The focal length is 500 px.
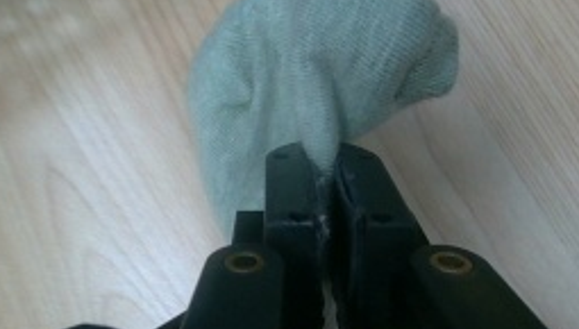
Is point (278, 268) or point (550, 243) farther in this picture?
point (550, 243)

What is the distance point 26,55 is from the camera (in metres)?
0.165

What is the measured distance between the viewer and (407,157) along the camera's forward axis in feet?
0.515

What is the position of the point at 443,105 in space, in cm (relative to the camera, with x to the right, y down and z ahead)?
(4.9, -1.9, 15.8)

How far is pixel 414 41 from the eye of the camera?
10.8 cm

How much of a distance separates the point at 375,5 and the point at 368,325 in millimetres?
66

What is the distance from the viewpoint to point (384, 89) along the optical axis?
0.377 feet

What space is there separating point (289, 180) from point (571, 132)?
109 mm

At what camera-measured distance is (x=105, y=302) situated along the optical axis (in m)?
0.155

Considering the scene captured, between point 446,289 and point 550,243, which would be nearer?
point 446,289

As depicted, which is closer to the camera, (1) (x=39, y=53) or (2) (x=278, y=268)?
(2) (x=278, y=268)

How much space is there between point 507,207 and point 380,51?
7.6cm

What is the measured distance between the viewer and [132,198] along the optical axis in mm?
158

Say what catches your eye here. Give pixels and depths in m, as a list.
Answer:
- sock (314, 71): 0.111 m

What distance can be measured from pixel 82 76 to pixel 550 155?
15.3 centimetres

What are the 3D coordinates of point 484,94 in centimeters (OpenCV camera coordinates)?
(6.2, -2.2, 15.8)

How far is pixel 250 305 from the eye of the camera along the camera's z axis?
0.064 meters

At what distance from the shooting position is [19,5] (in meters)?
0.168
